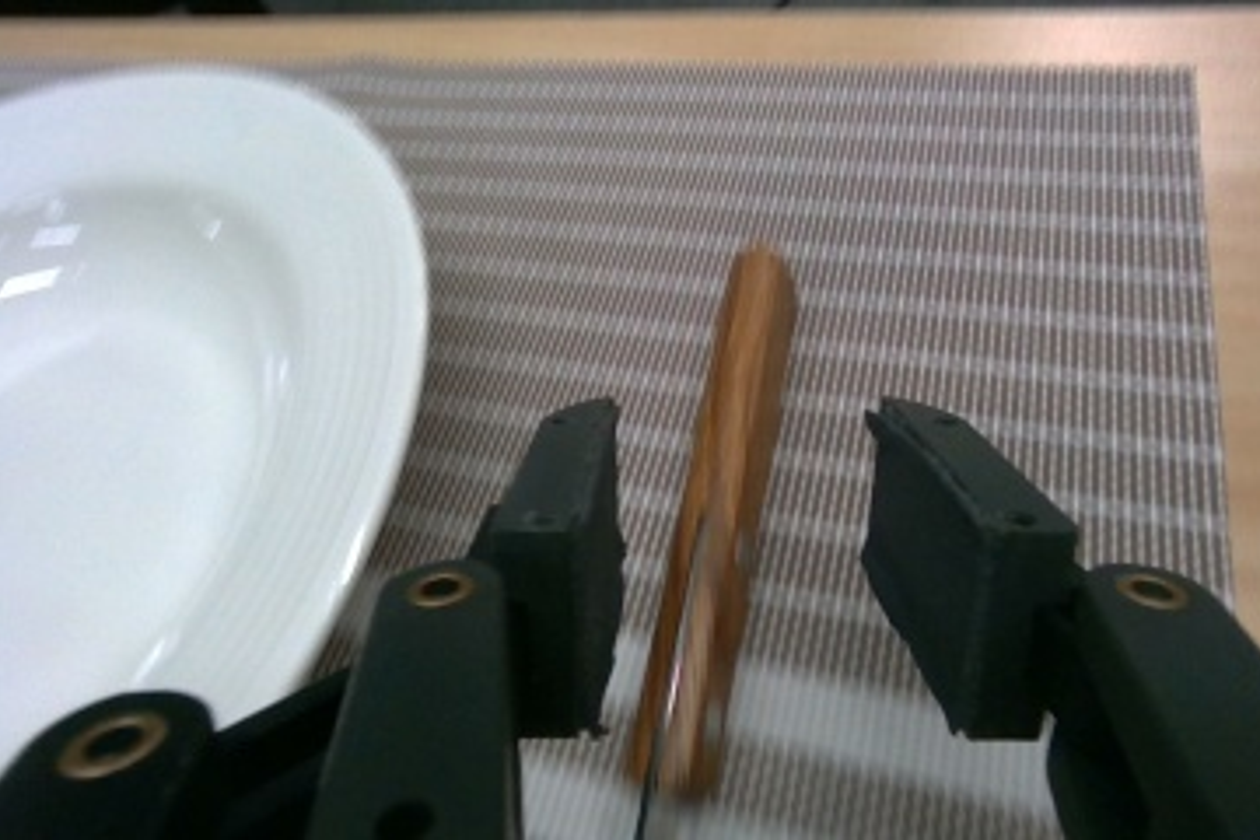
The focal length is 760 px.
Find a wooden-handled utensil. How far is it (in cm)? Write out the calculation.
Location: (729, 509)
Endpoints: (669, 795), (760, 246)
Apparent size = √((760 - 669)² + (795 - 246)²) = 556 px
Actual size ≈ 10.0 cm
Depth = focal length × actual size / apparent size = 760 × 10.0 / 556 = 13.7 cm
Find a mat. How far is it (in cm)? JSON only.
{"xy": [992, 225], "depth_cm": 15.9}
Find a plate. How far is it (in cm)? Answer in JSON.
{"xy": [152, 351], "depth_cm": 17.7}
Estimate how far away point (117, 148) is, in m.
0.183
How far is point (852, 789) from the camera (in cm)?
11.1
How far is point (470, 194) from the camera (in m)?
0.195
